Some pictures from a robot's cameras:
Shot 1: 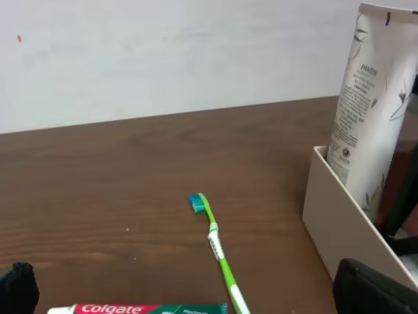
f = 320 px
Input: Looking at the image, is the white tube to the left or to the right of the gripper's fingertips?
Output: Right
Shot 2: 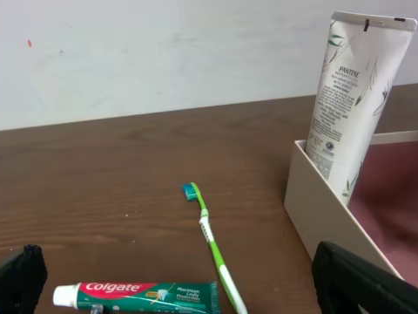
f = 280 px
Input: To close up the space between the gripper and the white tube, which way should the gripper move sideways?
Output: Right
